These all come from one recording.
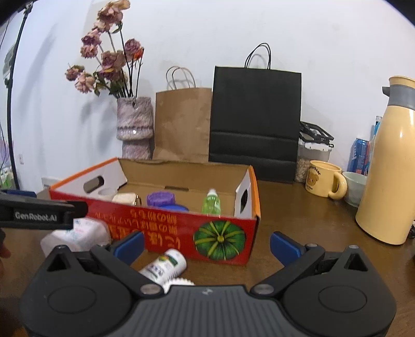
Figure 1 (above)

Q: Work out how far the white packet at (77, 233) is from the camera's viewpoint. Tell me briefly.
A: Around 7.6 inches.
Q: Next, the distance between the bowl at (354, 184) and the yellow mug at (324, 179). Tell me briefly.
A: About 3.3 inches, straight-line.
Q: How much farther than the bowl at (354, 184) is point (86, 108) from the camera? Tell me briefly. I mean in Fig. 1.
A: 14.4 inches.
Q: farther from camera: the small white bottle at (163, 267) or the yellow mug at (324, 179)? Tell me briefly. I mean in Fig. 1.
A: Probably the yellow mug.
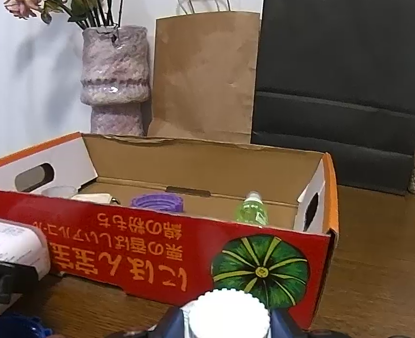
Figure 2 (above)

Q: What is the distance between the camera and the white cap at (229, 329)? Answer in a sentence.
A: It's about 5.2 inches away.
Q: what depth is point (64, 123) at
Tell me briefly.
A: About 33.3 inches from the camera.
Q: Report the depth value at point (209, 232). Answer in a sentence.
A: Point (209, 232) sits about 8.2 inches away.
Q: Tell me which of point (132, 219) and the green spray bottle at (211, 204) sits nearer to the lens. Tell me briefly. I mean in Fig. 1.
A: Point (132, 219), I think.
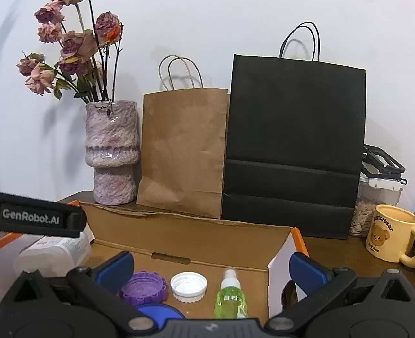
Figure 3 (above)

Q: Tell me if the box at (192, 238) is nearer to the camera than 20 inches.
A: Yes.
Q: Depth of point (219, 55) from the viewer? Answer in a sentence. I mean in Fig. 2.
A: Its depth is about 24.2 inches.
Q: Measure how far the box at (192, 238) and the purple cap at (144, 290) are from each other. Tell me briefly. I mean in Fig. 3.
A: Somewhere around 4.2 inches.
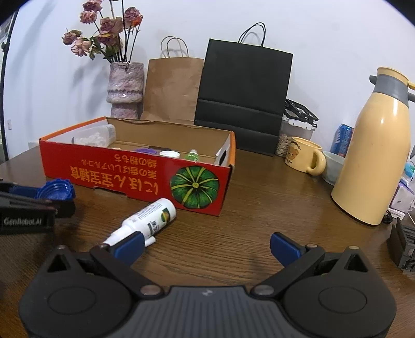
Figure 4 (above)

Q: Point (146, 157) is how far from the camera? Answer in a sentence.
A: The camera is 8.7 inches from point (146, 157).
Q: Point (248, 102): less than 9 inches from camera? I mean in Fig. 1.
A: No.
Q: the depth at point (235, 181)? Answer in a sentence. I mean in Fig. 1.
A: I'd say 16.7 inches.
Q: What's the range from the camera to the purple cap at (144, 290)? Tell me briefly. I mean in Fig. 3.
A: 8.8 inches from the camera.
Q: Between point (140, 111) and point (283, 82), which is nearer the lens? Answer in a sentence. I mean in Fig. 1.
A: Pretty sure it's point (283, 82).
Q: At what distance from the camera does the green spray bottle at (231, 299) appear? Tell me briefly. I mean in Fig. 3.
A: About 8.1 inches.
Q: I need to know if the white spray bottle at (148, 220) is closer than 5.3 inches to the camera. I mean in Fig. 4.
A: No.
